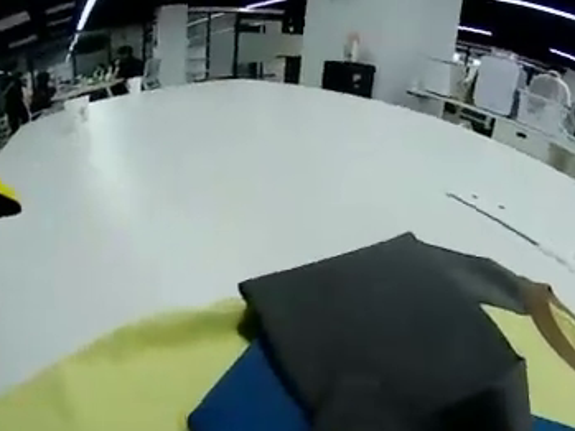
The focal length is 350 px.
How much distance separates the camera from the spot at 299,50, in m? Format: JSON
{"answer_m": 3.34}

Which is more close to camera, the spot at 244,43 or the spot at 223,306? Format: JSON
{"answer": "spot at 223,306"}

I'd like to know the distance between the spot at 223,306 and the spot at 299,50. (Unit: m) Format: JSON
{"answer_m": 3.64}

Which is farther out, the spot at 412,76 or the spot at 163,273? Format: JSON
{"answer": "spot at 412,76"}

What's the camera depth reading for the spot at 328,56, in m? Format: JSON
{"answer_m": 2.80}

